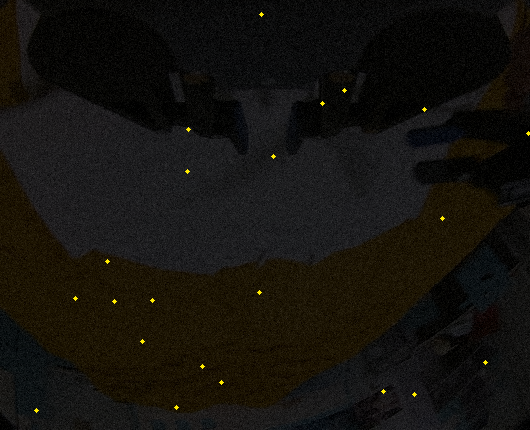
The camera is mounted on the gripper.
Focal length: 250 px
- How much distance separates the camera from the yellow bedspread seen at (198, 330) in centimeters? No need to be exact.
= 49
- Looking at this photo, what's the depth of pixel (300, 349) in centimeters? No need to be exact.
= 91
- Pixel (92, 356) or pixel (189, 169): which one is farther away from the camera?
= pixel (92, 356)
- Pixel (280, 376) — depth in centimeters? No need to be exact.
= 102
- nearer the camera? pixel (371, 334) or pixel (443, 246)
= pixel (443, 246)
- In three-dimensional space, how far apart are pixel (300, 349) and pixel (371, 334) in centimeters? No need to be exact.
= 31
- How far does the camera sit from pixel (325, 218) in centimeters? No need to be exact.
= 33
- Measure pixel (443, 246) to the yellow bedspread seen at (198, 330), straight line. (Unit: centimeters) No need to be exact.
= 67
